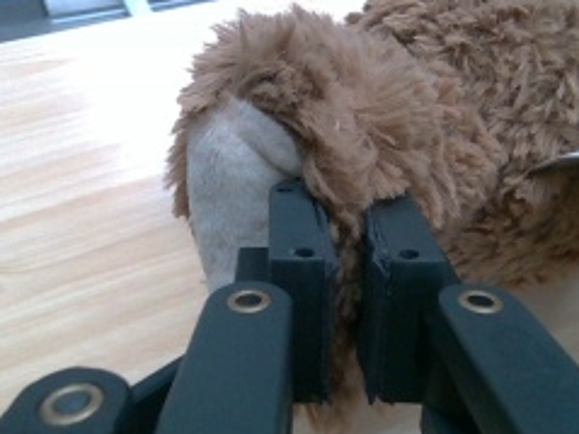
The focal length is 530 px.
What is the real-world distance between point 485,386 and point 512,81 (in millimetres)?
107

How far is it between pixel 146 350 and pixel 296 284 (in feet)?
0.489

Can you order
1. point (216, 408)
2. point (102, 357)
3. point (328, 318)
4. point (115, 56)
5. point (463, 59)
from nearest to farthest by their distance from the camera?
point (216, 408) → point (328, 318) → point (463, 59) → point (102, 357) → point (115, 56)

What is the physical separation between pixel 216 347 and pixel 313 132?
0.051 meters

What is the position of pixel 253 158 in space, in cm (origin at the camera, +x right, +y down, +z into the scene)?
(-0.7, -1.2, 10.6)

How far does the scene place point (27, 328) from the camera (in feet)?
0.708

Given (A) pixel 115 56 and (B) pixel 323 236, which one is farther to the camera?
(A) pixel 115 56

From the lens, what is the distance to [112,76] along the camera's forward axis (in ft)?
1.103

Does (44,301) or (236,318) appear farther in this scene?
(44,301)

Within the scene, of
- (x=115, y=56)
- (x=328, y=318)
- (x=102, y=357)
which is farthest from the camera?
(x=115, y=56)

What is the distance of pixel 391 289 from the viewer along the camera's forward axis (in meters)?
0.081

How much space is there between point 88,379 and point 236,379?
0.059 feet

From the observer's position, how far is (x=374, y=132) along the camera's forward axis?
10.8 cm

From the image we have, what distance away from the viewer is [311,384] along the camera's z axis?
3.38 inches

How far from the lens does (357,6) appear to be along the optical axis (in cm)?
41.7

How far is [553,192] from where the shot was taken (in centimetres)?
14.4

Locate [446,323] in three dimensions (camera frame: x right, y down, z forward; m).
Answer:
(0.021, 0.014, 0.070)

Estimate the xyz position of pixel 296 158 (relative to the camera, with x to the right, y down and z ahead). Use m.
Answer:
(0.002, -0.012, 0.105)

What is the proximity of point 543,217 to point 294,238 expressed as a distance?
9.4 cm

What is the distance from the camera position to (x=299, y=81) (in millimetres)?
109

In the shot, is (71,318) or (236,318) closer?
(236,318)

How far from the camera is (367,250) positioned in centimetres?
9.2

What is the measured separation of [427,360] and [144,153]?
239 millimetres
